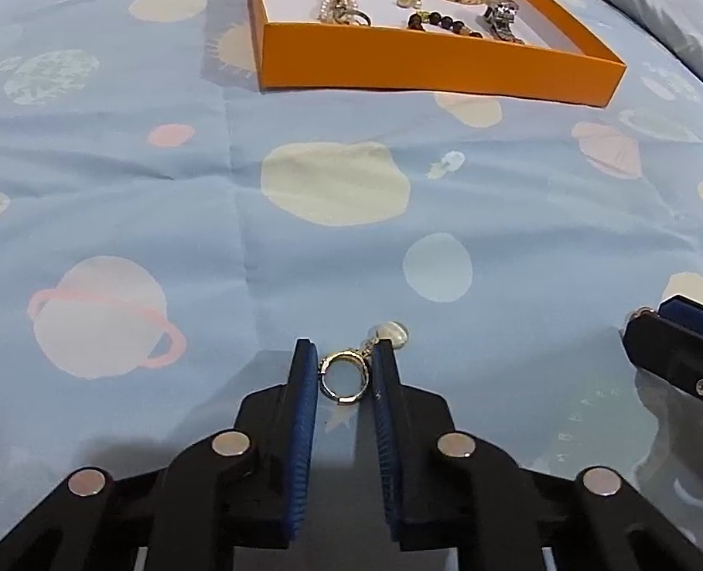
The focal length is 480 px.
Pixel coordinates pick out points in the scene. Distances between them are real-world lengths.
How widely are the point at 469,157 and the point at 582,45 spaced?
0.494ft

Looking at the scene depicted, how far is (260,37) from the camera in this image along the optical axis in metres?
0.183

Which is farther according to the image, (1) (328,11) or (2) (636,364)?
(1) (328,11)

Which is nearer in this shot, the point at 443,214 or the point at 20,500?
the point at 20,500

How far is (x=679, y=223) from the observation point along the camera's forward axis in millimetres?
193

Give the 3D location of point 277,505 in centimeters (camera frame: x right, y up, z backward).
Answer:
(-1.2, -3.7, -7.4)

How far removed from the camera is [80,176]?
153 millimetres

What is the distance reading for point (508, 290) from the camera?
155 mm

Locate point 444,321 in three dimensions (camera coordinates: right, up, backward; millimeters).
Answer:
(28, -11, -144)

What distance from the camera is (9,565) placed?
47 mm

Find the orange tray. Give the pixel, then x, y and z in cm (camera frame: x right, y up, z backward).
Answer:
(444, 68), at (4.4, 10.1, -20.4)

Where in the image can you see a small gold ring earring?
[341,375]

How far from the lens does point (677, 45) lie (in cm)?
34.2

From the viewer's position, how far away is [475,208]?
0.173 metres

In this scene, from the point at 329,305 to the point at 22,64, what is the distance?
0.683ft

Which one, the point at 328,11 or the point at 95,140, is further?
the point at 328,11

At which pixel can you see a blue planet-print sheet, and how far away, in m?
(111,192), 0.151 m

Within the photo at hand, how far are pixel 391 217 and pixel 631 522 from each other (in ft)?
0.416

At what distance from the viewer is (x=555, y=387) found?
136 mm

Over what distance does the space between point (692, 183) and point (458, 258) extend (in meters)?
0.176
